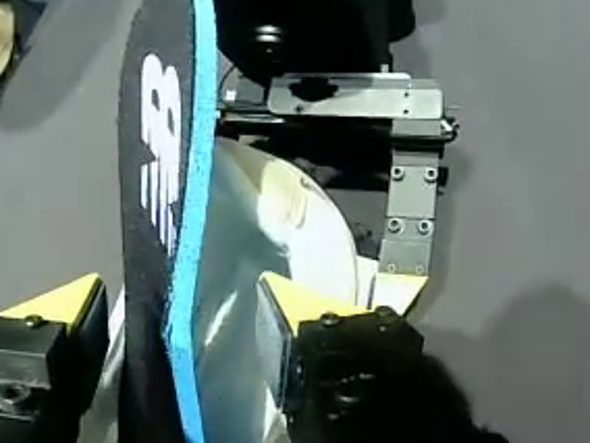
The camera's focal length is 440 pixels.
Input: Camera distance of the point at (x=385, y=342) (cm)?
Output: ~9.2 cm
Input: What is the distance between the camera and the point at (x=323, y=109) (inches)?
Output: ~6.9 in
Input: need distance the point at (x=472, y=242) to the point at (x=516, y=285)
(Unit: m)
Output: ~0.032 m
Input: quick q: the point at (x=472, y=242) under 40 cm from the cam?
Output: yes
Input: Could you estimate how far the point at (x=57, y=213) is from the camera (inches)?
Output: ~11.5 in
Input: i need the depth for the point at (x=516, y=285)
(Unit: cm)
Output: ~19.0 cm
